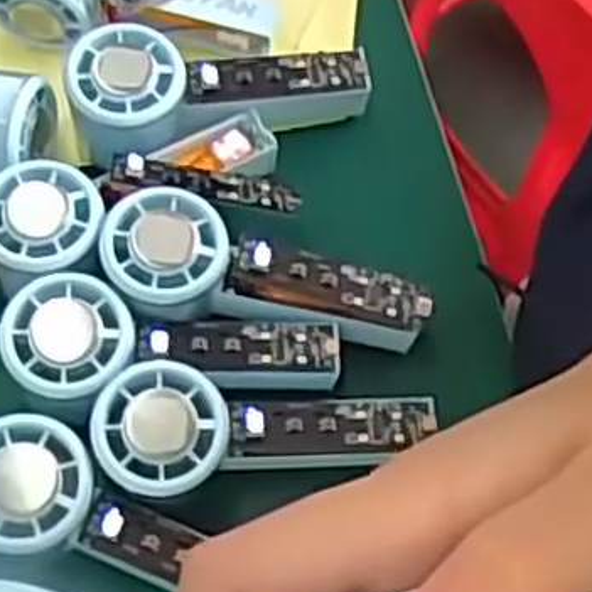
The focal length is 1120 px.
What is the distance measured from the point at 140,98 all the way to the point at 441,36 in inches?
35.53

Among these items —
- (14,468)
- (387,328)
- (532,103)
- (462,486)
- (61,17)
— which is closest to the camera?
(462,486)

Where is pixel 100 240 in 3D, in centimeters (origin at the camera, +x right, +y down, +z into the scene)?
(-8.9, -2.5, 50.7)

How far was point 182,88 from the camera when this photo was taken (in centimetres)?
54.4

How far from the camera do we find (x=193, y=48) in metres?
0.605

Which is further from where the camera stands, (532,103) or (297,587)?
(532,103)

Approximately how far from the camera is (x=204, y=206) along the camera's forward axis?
0.517 metres

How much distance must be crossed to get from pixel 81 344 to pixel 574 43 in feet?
2.657

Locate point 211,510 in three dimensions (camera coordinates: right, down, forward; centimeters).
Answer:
(-3.9, 9.9, 51.7)

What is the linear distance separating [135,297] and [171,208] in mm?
46

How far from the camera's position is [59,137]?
1.912 feet

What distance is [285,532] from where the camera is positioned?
0.207m

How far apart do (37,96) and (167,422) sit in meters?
0.183

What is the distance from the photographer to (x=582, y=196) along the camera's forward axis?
1.639 feet

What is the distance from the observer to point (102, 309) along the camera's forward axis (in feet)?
1.628

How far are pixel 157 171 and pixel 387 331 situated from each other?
133mm

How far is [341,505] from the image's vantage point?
21.0cm

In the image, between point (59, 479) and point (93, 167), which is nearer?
point (59, 479)

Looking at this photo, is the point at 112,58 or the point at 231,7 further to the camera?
the point at 231,7

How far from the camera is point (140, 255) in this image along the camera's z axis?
0.500 m

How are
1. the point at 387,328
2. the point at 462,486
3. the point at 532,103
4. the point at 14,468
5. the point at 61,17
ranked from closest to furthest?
the point at 462,486, the point at 14,468, the point at 387,328, the point at 61,17, the point at 532,103

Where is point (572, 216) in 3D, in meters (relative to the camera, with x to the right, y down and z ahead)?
(0.122, -0.035, 0.499)

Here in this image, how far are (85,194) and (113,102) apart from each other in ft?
0.162
